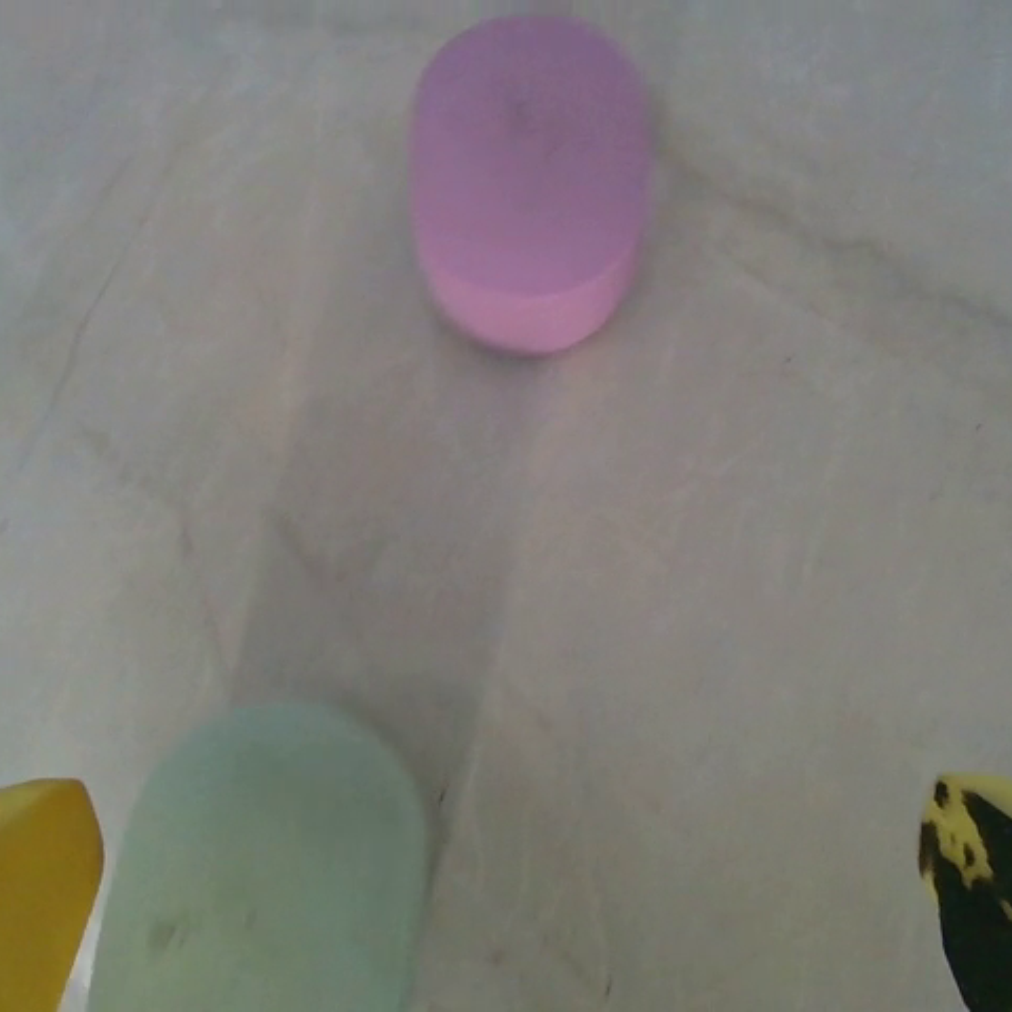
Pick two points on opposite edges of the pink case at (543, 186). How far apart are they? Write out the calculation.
Physical size ≈ 3.9 cm
Edges: (410, 186), (648, 186)
Size in pixels = 648 − 410 = 238 px
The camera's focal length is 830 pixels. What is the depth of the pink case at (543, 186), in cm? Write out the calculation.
Distance from the camera = focal length × physical size ÷ size in pixels = 830 × 3.9 ÷ 238 = 13.6 cm
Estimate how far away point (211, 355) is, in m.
0.158
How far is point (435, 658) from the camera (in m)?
0.138
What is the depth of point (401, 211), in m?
0.165
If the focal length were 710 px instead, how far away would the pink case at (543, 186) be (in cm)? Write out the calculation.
Distance from the camera = focal length × physical size ÷ size in pixels = 710 × 3.9 ÷ 238 = 11.6 cm
